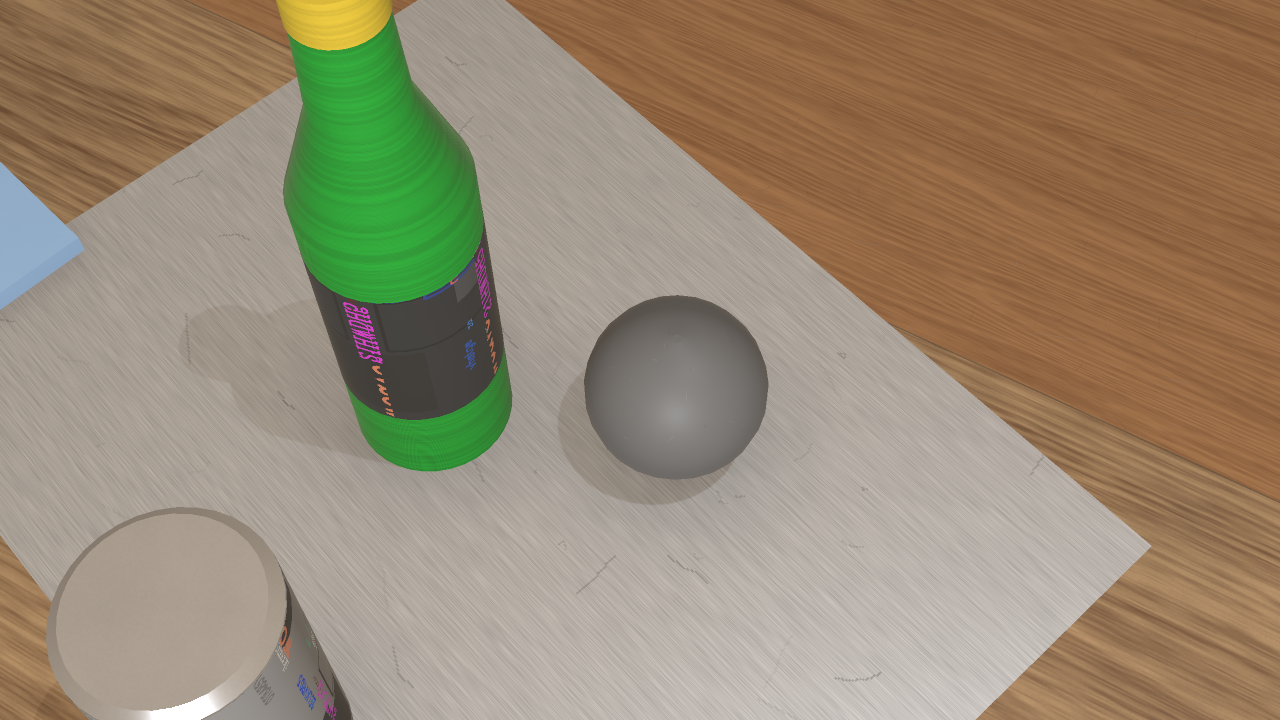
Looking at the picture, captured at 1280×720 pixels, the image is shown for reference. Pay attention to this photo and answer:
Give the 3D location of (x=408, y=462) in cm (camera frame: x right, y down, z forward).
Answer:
(-8.6, 3.8, 58.7)

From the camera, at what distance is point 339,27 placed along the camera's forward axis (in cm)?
41.0

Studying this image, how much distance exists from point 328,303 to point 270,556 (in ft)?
0.317

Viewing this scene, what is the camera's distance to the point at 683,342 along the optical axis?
54.1 centimetres

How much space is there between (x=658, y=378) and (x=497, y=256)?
13.2cm

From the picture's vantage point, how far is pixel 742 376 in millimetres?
547

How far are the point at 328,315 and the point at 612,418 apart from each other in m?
0.104

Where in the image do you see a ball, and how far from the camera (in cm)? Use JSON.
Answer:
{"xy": [676, 387], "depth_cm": 53.7}

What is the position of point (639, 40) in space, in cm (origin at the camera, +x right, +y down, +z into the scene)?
(-0.1, -39.4, 194.1)

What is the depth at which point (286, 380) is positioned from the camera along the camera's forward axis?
2.012 feet

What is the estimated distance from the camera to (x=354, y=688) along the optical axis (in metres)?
0.548

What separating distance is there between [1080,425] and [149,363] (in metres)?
0.361

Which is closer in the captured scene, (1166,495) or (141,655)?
(141,655)

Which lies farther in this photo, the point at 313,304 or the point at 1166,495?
the point at 313,304

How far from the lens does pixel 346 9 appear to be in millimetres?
405

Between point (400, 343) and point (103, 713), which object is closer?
point (103, 713)

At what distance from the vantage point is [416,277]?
1.593 ft

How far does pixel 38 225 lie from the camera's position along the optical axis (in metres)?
0.643
